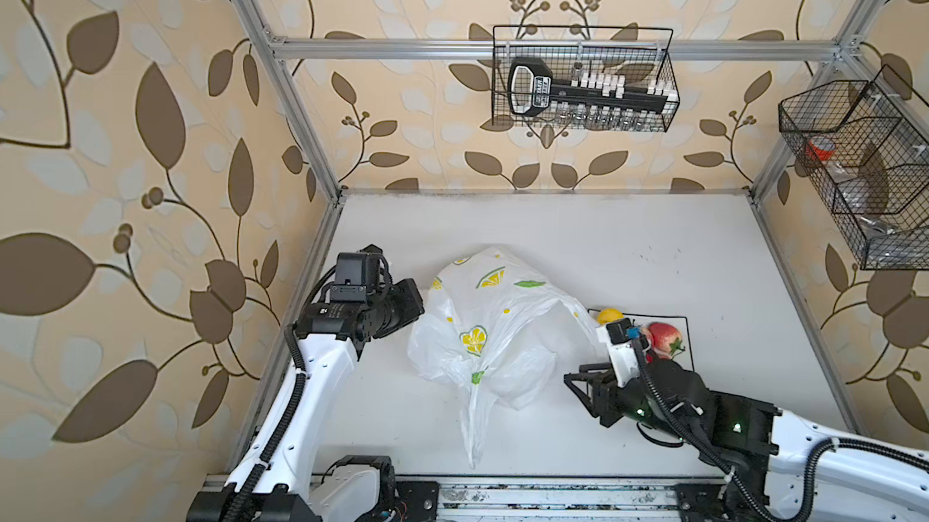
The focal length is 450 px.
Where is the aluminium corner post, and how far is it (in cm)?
(775, 165), 117.1 cm
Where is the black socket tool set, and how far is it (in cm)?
(532, 91), 86.4 cm
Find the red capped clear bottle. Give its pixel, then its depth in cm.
(820, 148), 89.5 cm
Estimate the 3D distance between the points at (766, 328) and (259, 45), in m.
1.23
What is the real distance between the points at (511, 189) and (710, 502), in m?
0.85
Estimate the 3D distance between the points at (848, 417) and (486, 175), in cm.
97.5
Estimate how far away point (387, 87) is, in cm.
101.8
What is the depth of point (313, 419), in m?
0.46
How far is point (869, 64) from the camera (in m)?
0.88
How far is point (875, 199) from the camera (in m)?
0.81
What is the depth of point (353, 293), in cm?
61.4
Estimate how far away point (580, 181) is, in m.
1.24
